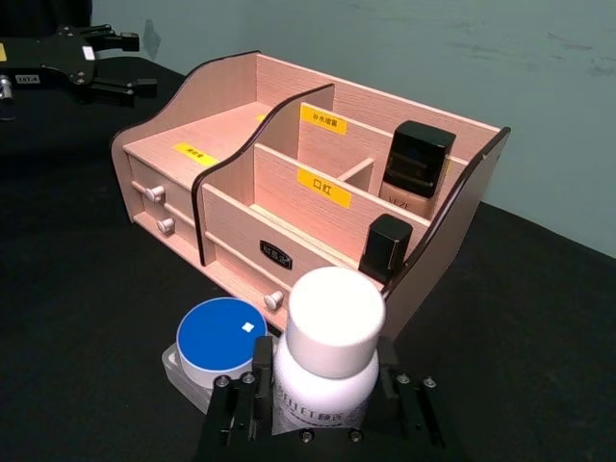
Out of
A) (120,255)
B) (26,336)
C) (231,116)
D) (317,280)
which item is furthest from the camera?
(231,116)

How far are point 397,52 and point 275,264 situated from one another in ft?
1.112

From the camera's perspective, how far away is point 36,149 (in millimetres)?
482

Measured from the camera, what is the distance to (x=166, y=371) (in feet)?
0.794

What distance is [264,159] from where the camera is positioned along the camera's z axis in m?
0.312

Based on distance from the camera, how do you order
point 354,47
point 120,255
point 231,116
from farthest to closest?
point 354,47 > point 231,116 > point 120,255

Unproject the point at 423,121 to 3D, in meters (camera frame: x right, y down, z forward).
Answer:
(0.102, -0.095, 0.328)

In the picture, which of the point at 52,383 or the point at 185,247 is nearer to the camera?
the point at 52,383

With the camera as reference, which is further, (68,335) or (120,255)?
(120,255)

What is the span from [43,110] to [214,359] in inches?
22.08

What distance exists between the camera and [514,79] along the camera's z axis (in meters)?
0.398

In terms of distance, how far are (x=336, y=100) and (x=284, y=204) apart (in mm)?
129

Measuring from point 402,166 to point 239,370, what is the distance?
16.9 centimetres

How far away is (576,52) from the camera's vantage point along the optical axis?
356 millimetres

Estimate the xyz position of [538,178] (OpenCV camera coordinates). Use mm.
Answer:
(263, -60, 425)

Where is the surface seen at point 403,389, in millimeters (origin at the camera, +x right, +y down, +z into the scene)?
(35, 57, 136)

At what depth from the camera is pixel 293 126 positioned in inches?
13.52

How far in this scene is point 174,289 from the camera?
31.9 cm

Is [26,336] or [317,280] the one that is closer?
[317,280]

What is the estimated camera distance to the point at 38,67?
13.43 inches

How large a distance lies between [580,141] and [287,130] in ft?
0.990

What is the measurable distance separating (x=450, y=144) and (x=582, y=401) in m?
0.205

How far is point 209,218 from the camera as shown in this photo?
0.993 ft
